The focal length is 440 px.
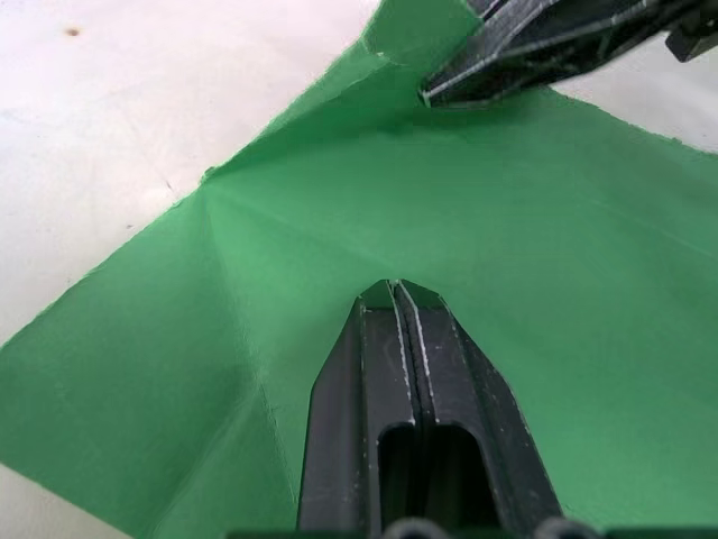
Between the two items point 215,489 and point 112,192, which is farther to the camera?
point 112,192

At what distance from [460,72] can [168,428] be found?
9.8cm

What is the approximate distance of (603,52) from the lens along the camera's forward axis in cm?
9.7

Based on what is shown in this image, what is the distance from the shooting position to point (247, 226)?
10.5 cm

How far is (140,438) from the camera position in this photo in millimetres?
77

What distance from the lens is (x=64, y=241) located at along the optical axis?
10.0 cm

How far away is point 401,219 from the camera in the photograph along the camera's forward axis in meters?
0.113

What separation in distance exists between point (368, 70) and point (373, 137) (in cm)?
1.7

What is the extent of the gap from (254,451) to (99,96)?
117mm

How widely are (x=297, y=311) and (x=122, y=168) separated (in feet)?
0.209

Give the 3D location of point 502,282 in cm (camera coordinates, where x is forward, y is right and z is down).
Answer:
(10.9, 3.5, 0.3)

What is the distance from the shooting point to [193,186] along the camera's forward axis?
0.361 feet

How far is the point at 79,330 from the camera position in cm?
8.3

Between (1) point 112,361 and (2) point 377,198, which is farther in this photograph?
(2) point 377,198

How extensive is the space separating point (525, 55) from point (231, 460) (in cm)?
10.3

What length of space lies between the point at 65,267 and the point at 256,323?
0.144ft

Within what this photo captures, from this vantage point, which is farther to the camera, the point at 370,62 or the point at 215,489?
the point at 370,62

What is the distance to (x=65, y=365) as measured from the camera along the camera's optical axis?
79 millimetres

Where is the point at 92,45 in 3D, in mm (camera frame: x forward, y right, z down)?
(146, -89, -75)

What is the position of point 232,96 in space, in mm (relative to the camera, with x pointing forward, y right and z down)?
(134, -39, -53)

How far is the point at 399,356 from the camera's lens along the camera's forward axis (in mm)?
68
